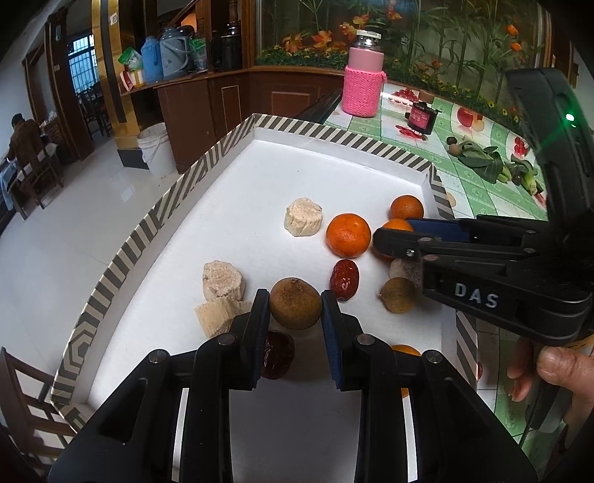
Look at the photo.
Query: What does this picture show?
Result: A black gripper holds a round brown item above a white tray with a striped rim, which also contains small orange fruits and other food pieces, in an indoor room.
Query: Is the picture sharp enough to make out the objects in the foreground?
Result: Yes, fairly sharp and clear.
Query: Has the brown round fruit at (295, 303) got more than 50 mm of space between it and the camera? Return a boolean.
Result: True
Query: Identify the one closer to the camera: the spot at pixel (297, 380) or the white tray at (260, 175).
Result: The spot at pixel (297, 380)
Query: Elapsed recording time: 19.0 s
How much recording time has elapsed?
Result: The elapsed recording time is 19.0 s.
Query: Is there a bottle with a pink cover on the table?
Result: Yes, there is.
